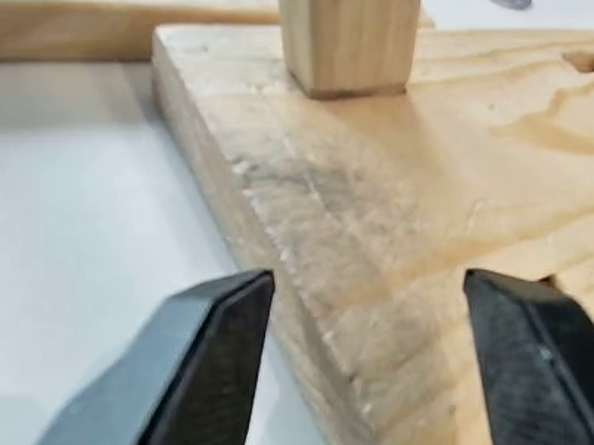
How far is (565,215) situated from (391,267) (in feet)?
0.232

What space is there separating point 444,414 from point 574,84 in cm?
16.8

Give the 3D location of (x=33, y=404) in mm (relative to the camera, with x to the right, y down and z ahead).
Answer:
(-56, 39, 101)

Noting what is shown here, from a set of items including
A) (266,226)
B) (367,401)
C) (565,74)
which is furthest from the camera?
(565,74)

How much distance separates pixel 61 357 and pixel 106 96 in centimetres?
9.1

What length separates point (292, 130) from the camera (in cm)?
13.6

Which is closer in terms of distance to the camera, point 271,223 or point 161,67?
point 271,223

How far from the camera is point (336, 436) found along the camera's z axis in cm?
10.1

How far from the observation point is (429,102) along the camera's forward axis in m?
0.159

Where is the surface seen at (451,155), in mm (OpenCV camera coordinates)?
(51, -22, 144)

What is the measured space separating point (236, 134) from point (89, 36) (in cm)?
7.2

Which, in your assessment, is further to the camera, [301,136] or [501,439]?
[301,136]

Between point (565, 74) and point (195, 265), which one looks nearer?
point (195, 265)

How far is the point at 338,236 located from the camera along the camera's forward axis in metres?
0.115

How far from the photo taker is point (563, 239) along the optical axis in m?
0.132

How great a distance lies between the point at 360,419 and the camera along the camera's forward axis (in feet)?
0.297

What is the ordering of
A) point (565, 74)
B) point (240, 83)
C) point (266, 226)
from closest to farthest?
point (266, 226)
point (240, 83)
point (565, 74)

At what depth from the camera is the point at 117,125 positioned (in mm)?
155

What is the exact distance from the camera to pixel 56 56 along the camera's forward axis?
16.8 centimetres

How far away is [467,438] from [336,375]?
0.105ft

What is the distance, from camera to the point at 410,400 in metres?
0.093

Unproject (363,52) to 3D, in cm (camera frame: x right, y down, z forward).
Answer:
(2.2, -5.5, 14.9)

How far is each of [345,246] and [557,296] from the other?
0.175 ft
